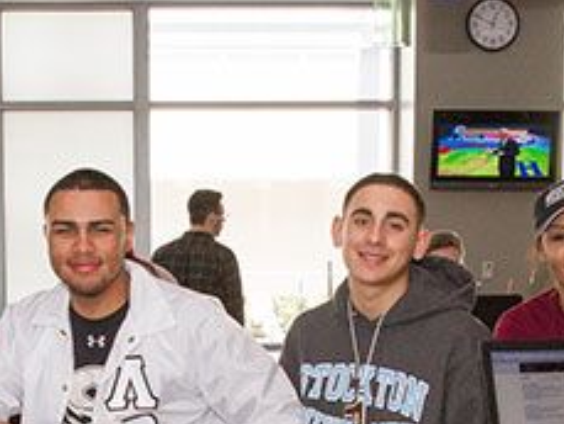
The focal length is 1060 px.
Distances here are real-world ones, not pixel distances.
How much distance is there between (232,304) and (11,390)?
3.13m

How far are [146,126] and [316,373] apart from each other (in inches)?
223

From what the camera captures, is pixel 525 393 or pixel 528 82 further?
pixel 528 82

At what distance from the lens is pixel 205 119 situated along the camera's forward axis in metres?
8.37

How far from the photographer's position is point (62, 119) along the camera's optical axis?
818cm

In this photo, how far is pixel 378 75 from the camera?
27.8ft

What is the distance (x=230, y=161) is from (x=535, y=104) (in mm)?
2327

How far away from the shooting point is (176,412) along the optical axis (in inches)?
107

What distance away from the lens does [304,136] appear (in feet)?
27.8

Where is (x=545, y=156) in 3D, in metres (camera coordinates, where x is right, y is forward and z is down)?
(1.85, 7.74, -0.38)

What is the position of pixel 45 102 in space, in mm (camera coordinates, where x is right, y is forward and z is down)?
(-1846, 8163, -849)

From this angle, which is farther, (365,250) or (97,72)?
(97,72)

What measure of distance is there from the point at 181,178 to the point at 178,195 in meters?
0.14

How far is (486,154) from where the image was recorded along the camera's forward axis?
770cm

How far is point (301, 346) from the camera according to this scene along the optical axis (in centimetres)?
292

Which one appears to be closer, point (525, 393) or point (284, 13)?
point (525, 393)

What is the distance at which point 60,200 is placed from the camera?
2756 millimetres

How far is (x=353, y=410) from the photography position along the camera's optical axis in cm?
275

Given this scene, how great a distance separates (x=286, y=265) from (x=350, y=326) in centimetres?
568

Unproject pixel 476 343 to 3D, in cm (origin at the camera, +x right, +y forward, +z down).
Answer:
(49, 275, 34)

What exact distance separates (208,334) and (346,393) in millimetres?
393
